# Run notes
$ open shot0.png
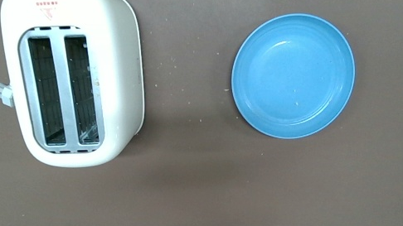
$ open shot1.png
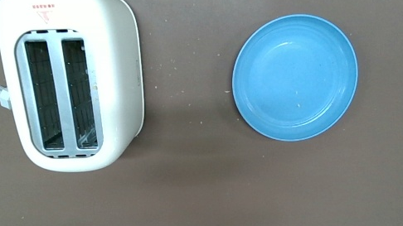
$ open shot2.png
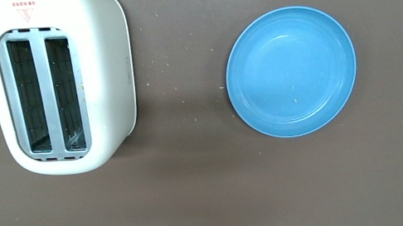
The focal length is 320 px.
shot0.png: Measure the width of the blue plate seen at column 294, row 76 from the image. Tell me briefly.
About 19.9 cm across.
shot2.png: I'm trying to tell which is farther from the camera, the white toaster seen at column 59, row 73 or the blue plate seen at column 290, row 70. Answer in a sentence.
That's the blue plate.
